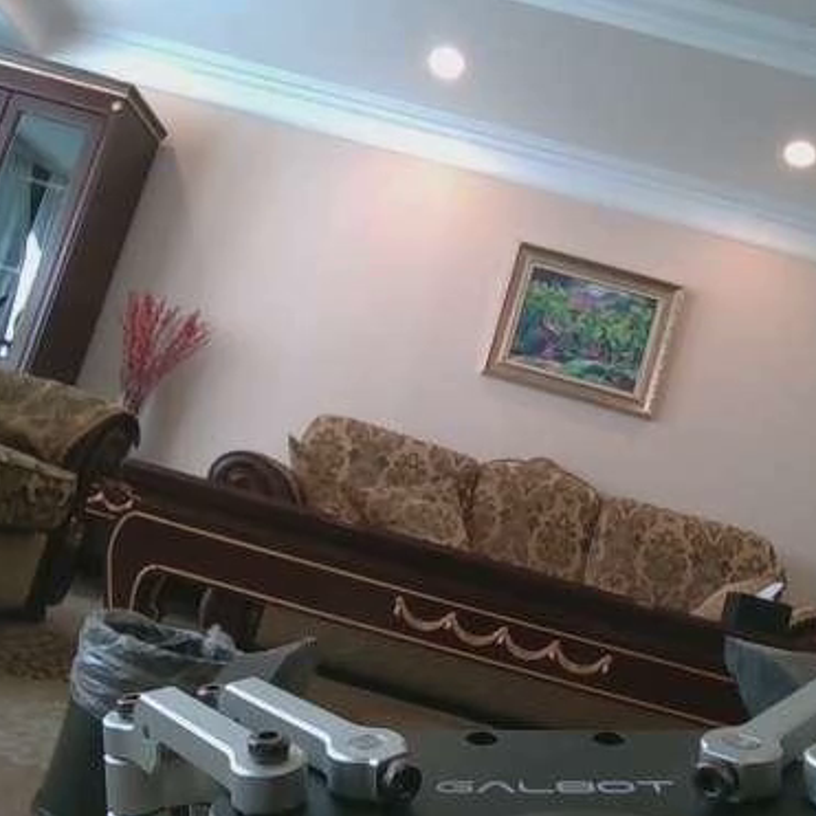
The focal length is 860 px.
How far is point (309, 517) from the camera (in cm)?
172.9
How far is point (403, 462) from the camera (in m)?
3.558
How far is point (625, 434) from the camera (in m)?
3.886
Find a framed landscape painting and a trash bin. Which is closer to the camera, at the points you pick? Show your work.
Framed landscape painting: pixel (583, 326), depth ≈ 394.4 cm
Trash bin: pixel (128, 652), depth ≈ 114.4 cm
Comparison: 114.4 < 394.4
Closer to the camera: trash bin
